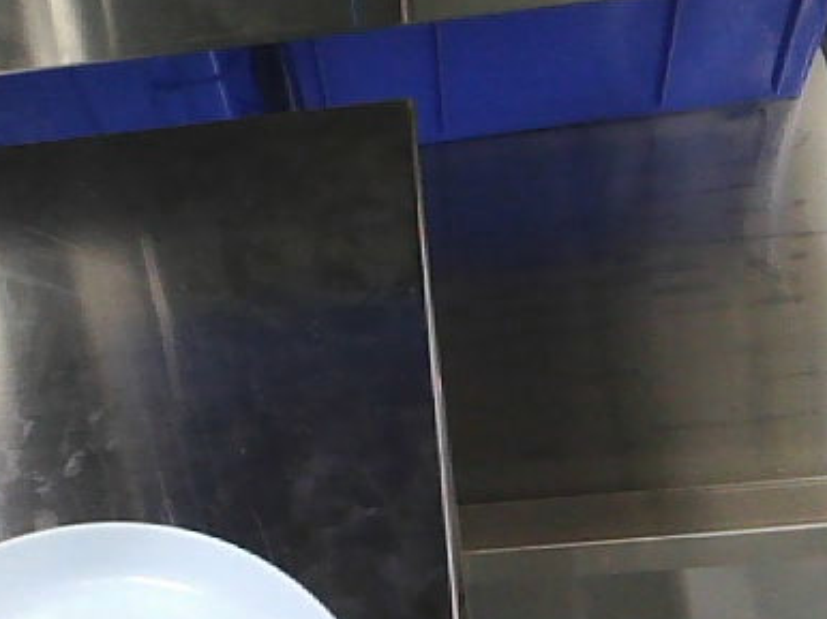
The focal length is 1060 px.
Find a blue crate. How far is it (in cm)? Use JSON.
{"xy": [725, 43], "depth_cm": 92.9}
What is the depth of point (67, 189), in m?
0.434
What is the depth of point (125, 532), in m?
0.316
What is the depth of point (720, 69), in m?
0.956
